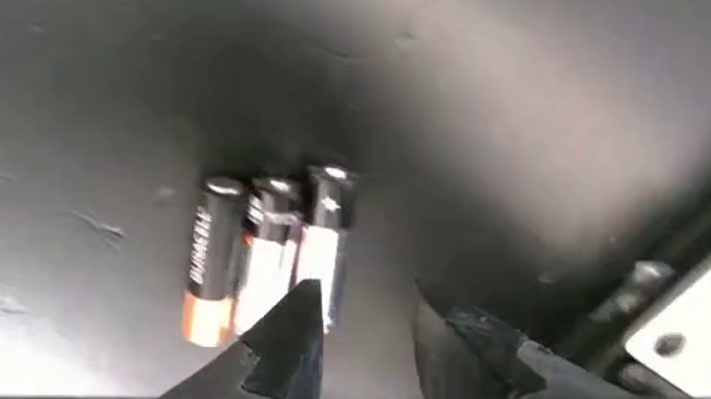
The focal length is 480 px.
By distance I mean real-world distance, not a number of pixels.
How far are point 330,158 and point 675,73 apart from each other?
10.0 centimetres

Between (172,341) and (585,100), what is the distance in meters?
0.142

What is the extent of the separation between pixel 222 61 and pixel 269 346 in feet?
0.248

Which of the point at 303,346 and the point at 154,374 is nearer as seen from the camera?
the point at 303,346

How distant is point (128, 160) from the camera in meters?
0.122

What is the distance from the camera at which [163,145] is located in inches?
4.83

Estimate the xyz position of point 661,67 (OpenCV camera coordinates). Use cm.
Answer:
(8.4, -3.6, 14.2)

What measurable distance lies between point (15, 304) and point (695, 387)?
0.715ft

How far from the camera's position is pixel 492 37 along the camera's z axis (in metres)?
0.129

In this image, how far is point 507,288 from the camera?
0.537 feet

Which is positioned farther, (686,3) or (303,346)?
(686,3)

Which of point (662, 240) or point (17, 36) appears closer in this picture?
point (17, 36)

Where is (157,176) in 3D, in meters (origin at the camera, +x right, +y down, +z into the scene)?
(-0.053, -0.006, 0.126)

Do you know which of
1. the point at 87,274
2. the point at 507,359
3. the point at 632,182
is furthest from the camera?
the point at 632,182

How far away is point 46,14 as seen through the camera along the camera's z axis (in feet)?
0.347

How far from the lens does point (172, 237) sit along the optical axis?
0.437 feet

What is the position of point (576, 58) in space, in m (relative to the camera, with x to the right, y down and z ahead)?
(0.059, -0.038, 0.136)

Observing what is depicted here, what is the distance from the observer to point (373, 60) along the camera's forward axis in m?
0.125

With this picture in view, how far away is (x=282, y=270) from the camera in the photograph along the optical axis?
5.05 inches

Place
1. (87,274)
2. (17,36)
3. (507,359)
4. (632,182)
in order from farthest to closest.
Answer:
(632,182)
(87,274)
(17,36)
(507,359)

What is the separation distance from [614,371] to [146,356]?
152 millimetres

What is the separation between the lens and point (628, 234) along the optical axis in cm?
16.4

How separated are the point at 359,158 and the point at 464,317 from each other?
2.44 inches
